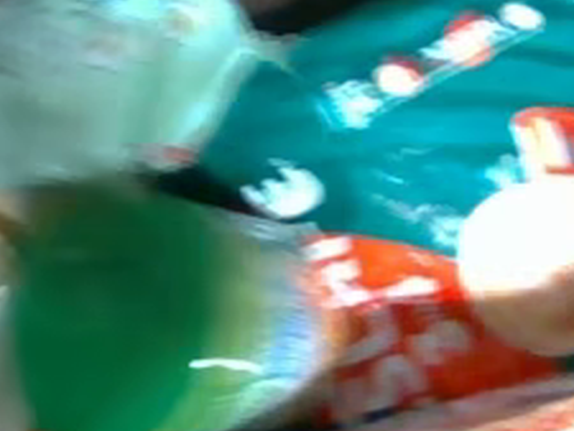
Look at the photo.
In this picture, how far from the camera is point [126, 42]?
About 21.5 cm.
I want to know how far point [475, 228] is from the camera.
About 24.8 cm.
Please tell me the depth of point [77, 383] as seen from the camera.
About 21.4 cm.
Estimate the distance from the camera to point [161, 258].
About 22.3 cm.
Quick one: depth of point [274, 373]?
About 22.1 cm.
How far does point [238, 47] lie from the point of view of this shot?
About 22.7 cm.
So how far is point [161, 258] from point [77, 383]?
About 4.0 cm.
Work out how far point [179, 75] is from the camera's viewpoint.
About 22.1 cm.
